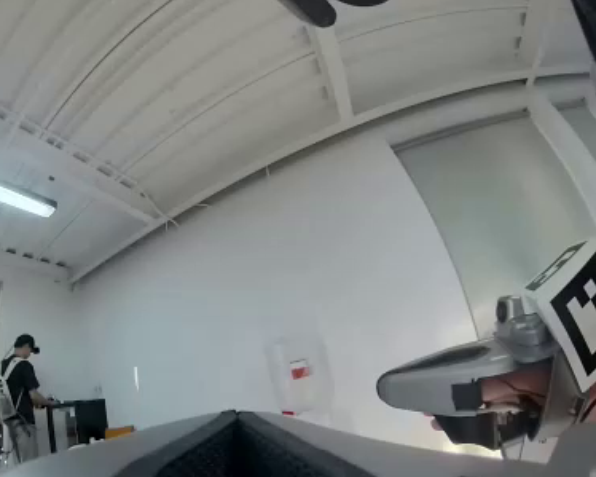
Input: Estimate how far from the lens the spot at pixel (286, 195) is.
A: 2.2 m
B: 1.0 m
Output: A
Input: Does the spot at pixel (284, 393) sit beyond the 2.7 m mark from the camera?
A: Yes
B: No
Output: B
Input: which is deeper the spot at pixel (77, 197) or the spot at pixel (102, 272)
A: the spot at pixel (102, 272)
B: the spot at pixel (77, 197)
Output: A
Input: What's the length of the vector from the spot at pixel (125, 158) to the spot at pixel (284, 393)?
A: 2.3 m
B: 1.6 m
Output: A
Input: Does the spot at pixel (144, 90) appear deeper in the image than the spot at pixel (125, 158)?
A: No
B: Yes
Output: A
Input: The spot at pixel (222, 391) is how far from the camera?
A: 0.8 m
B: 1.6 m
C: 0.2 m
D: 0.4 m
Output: B
